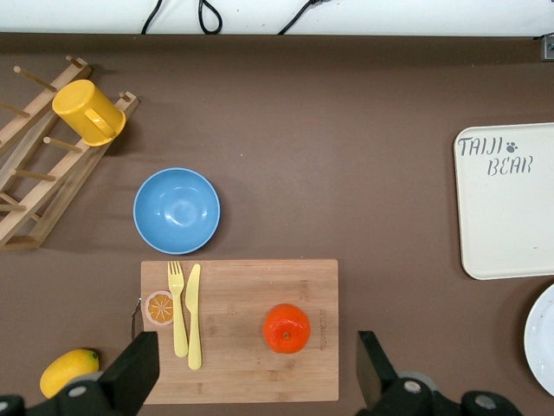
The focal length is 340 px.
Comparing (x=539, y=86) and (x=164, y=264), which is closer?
(x=164, y=264)

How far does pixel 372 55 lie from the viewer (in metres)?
0.583

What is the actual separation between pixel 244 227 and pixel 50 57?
0.442 metres

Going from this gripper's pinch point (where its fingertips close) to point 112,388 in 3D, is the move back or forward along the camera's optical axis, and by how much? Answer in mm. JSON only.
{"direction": "back", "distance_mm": 52}

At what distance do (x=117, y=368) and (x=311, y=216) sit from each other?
0.472 metres

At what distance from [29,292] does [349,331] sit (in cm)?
54.3

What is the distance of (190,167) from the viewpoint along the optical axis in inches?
22.46

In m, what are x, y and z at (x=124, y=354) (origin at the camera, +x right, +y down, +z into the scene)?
(-0.060, 0.054, 0.128)

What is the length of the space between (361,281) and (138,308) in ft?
1.246

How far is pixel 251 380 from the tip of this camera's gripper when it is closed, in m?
0.446

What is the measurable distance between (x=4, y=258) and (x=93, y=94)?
1.086 ft

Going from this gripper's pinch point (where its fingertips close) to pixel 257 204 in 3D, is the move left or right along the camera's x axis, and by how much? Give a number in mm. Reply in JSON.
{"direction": "left", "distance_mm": 27}

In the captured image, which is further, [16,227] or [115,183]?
[115,183]

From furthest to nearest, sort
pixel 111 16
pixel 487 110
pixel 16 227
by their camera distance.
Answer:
pixel 487 110 → pixel 111 16 → pixel 16 227

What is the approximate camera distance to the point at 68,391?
0.102 metres

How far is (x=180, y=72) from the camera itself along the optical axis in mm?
574

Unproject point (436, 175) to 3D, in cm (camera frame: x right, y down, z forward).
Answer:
(27.2, -6.3, 58.0)

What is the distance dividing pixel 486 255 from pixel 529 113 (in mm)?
263

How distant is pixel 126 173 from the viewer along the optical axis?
56.8 cm

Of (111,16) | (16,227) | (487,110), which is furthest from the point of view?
(487,110)

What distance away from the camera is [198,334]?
1.804ft

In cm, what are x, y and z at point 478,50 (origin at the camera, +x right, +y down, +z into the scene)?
(35.1, -28.5, 58.8)

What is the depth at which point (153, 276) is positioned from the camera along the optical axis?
55.2 cm

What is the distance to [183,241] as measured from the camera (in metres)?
0.540

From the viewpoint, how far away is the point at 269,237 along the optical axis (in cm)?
57.1

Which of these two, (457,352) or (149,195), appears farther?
(457,352)

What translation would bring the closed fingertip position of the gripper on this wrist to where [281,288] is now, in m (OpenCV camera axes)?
(0.014, 0.064, 0.392)
